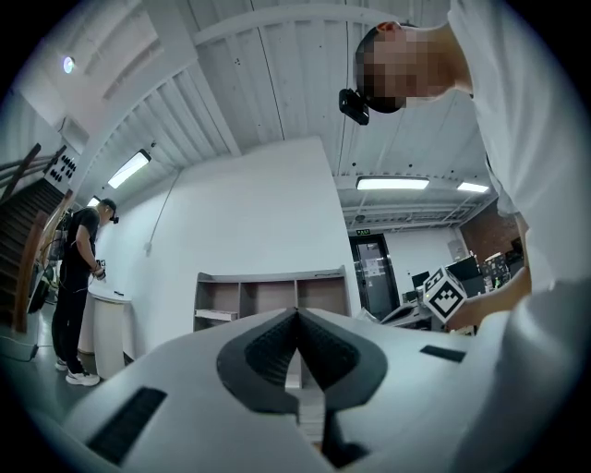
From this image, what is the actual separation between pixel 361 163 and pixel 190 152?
254.3 cm

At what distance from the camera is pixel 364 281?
3241 mm

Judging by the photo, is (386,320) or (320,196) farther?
(320,196)

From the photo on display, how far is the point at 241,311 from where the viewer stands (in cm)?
65.4

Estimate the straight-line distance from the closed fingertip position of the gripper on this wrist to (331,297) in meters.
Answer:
0.726

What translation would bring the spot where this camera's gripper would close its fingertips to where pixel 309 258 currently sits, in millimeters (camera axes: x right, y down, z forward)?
(87, 83, 767)

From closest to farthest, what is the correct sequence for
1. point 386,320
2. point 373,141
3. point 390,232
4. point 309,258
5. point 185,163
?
point 386,320 < point 309,258 < point 373,141 < point 185,163 < point 390,232

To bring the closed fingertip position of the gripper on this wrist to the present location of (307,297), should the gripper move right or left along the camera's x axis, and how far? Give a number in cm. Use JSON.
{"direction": "right", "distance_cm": 6.7}

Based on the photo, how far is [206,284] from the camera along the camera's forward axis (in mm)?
796

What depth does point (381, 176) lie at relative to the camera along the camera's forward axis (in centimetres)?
158.2

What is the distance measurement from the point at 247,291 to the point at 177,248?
0.889 meters

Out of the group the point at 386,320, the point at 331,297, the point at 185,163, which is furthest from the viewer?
the point at 185,163

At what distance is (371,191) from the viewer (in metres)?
2.396

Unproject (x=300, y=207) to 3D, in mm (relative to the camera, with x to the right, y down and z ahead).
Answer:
(43, -228, 1053)

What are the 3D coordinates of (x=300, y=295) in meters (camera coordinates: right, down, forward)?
(0.033, 0.339, 0.769)

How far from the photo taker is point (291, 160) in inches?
52.39

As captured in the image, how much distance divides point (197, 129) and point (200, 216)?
1.205m

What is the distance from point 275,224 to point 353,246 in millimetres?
3204

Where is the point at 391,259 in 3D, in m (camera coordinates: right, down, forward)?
(2.532, 0.581, 3.173)

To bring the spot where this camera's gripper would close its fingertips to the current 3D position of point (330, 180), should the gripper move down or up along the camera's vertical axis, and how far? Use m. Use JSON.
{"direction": "up", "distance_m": 0.545}

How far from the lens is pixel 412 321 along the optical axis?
0.667 ft

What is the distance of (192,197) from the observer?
1.331m

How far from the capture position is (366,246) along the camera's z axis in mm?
3613

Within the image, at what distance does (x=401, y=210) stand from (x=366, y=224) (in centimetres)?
102.6

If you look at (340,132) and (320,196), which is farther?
(340,132)

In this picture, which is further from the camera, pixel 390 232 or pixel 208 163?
pixel 390 232

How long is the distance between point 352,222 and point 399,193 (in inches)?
47.80
